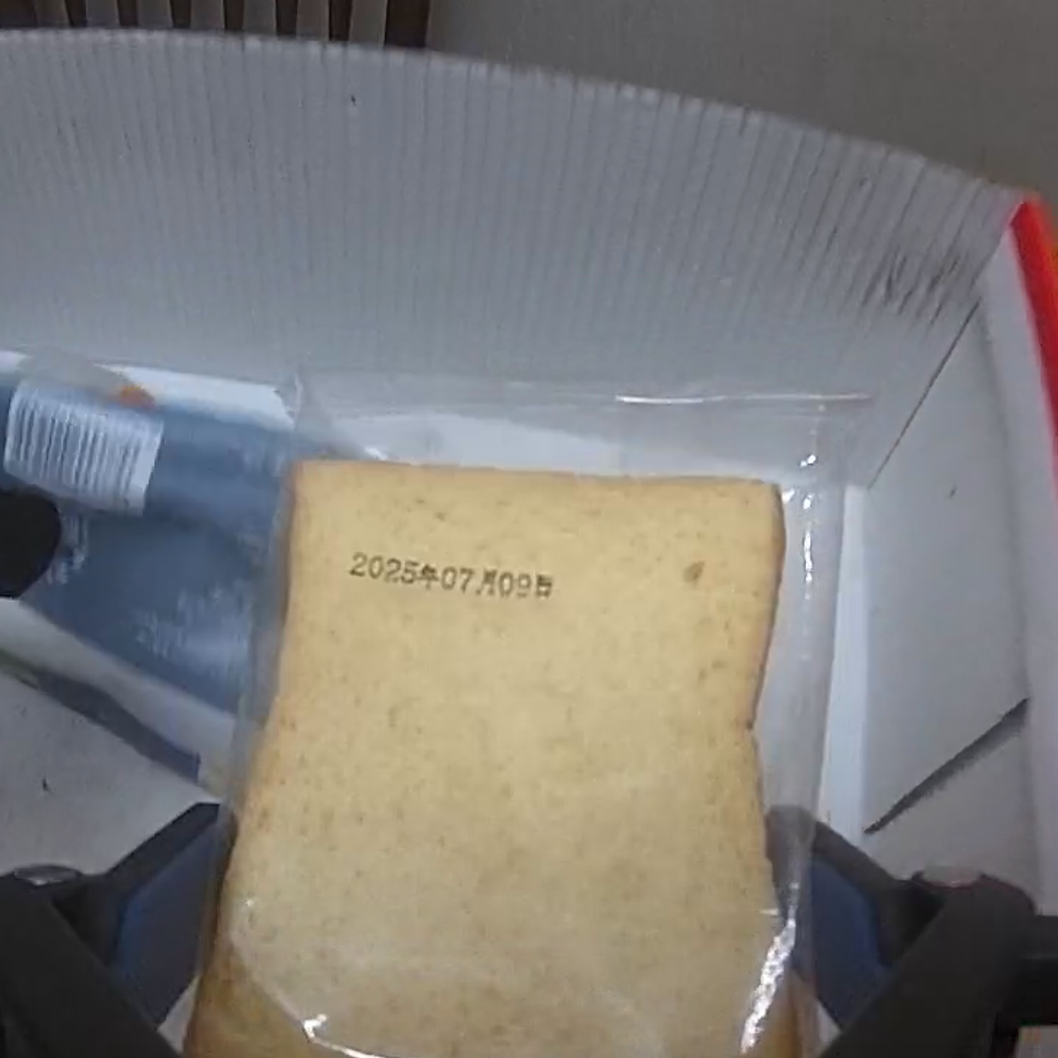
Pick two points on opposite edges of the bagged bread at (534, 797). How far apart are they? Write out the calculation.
True span ≈ 6.6 cm
Edges: (239, 783), (763, 809)
Apparent span = √((763 - 239)² + (809 - 783)²) = 525 px
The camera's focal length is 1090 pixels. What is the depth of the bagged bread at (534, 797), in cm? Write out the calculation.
Distance from the camera = focal length · true span / apparent span = 1090 · 6.6 / 525 = 13.7 cm
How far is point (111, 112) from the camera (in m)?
0.211
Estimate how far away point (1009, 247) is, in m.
0.200
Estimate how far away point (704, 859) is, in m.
0.127
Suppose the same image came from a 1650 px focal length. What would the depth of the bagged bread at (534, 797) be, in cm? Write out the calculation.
Distance from the camera = focal length · true span / apparent span = 1650 · 6.6 / 525 = 20.7 cm
